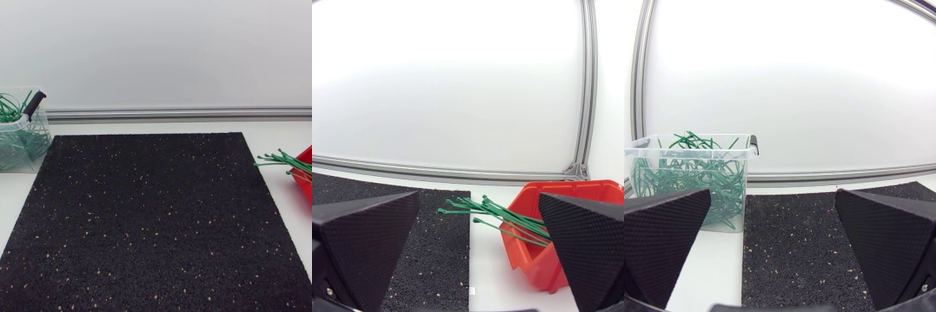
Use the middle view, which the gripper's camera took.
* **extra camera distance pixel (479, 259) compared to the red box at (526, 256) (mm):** 78
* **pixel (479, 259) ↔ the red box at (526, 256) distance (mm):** 106
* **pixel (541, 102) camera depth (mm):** 586
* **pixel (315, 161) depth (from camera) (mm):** 622
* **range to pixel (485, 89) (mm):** 581
